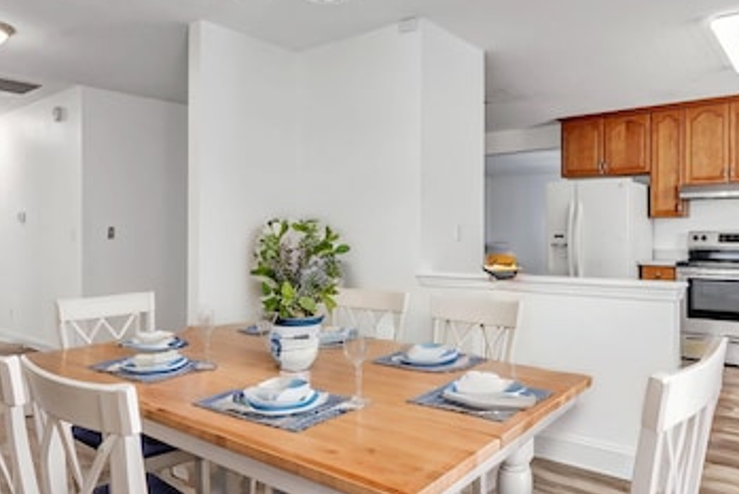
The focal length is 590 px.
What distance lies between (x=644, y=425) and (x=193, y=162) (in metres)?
2.98

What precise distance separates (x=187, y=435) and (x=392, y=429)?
1.62 ft

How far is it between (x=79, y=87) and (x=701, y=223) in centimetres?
565

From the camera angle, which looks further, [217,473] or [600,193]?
[600,193]

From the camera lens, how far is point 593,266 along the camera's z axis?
17.0ft

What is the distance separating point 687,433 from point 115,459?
1017 millimetres

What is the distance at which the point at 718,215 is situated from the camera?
528cm

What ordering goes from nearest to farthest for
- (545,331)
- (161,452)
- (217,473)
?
1. (161,452)
2. (217,473)
3. (545,331)

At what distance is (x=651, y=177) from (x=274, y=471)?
514 cm

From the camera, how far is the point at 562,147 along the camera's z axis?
591cm

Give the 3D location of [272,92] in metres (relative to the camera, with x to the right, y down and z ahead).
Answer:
(-0.62, -1.00, 3.78)

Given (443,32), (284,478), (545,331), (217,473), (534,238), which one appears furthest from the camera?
(534,238)

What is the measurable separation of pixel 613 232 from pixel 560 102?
1234 millimetres

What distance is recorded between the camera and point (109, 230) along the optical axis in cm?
521

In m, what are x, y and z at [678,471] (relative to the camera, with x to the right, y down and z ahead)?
(0.57, 0.41, 1.08)

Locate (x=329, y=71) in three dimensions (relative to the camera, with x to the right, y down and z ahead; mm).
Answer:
(-253, -1125, 3728)

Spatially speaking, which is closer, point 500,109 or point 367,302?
point 367,302

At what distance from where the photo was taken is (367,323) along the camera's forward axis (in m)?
3.33

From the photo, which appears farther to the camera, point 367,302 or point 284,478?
point 367,302

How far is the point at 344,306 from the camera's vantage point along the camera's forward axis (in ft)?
8.56

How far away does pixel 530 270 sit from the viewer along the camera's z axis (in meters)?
9.44

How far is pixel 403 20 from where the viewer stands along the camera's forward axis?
3278mm

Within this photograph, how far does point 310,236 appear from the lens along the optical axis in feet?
11.6
